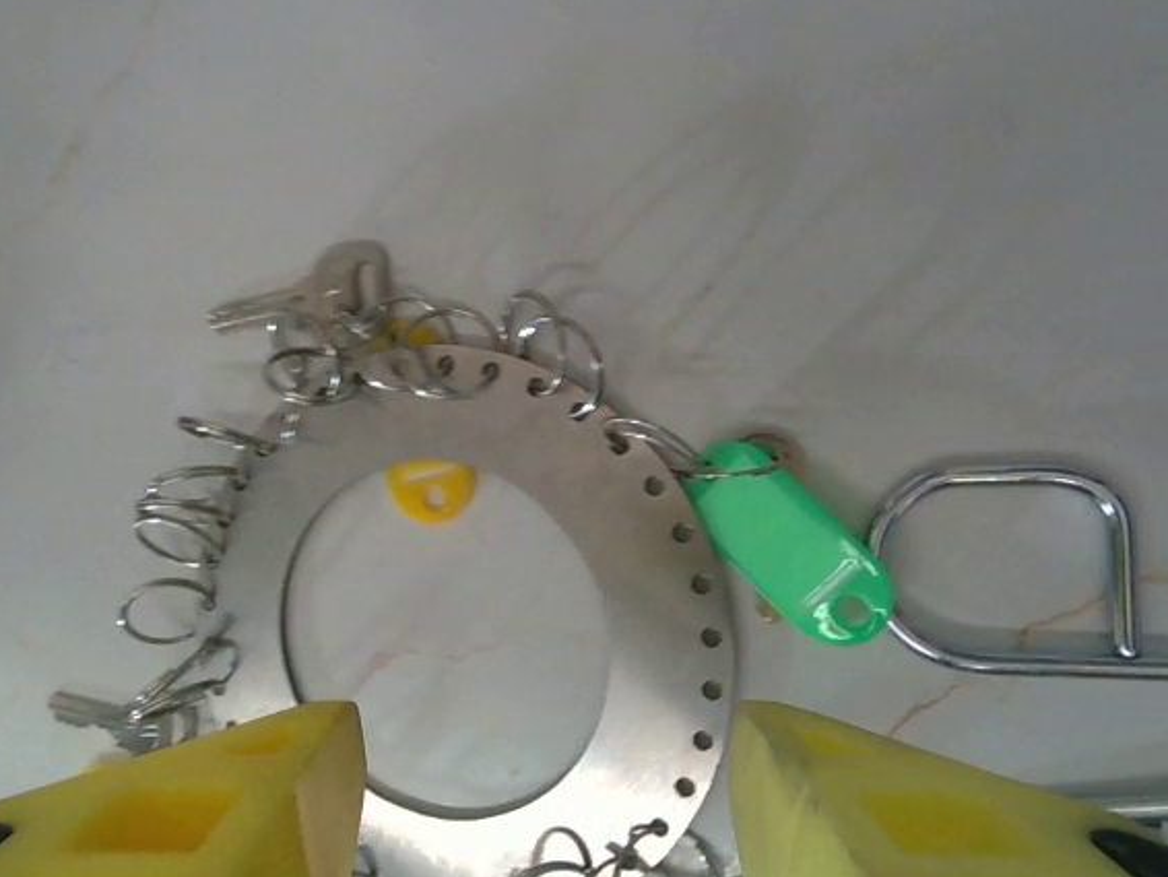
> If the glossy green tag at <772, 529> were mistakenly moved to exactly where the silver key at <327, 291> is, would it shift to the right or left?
left
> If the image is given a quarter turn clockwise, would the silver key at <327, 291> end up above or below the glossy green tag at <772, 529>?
above
